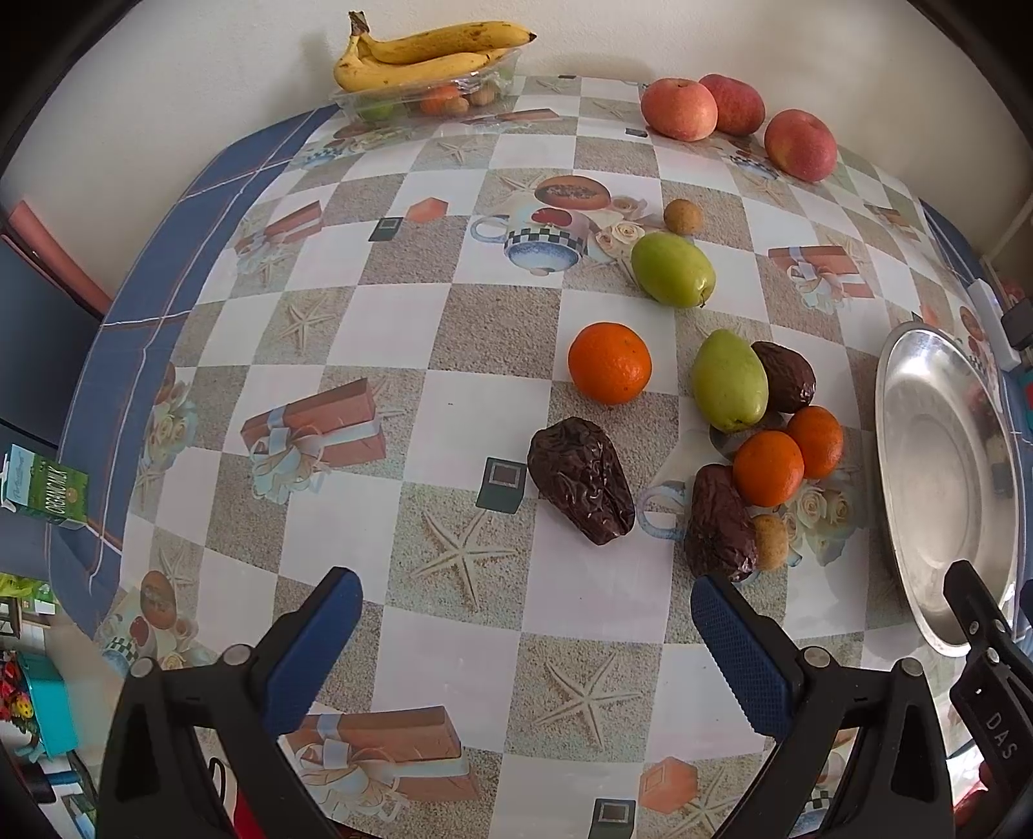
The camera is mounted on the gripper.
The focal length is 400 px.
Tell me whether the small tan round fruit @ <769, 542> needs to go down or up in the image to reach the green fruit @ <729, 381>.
Up
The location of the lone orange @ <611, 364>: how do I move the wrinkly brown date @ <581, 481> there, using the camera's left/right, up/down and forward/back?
0.015 m right / 0.049 m up / 0.010 m forward
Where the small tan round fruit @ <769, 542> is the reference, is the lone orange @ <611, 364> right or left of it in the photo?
Left
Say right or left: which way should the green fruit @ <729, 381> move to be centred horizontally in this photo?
Left
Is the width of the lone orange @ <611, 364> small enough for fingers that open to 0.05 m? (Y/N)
Y
